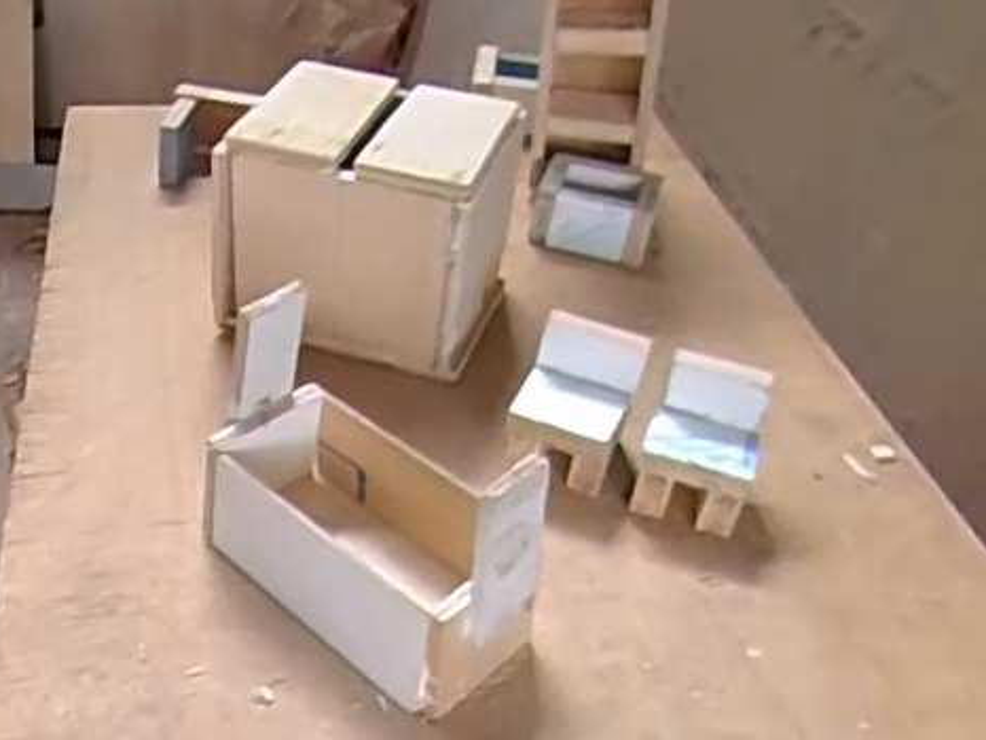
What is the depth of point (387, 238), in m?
0.708
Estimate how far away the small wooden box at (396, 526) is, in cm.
56.6
